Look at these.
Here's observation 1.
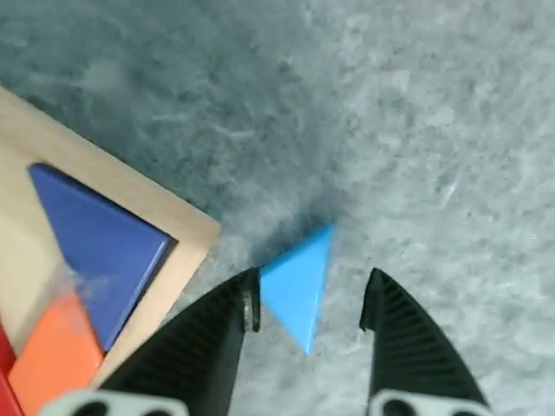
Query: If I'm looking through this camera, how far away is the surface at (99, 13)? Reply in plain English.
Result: I'd say 12 cm.
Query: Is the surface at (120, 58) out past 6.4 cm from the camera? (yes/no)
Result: yes
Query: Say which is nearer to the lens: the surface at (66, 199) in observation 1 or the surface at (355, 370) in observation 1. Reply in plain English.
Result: Going with the surface at (66, 199) in observation 1.
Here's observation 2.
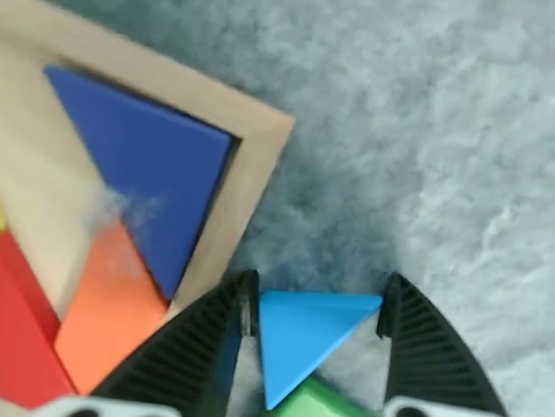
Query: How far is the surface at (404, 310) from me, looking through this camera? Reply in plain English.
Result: Maybe 10 cm.
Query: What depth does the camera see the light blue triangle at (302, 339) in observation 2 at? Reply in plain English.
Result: Depth: 11 cm.
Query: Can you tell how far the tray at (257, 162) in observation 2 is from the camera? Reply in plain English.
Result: 10 cm from the camera.
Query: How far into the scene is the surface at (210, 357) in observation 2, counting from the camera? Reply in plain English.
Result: 9 cm or so.
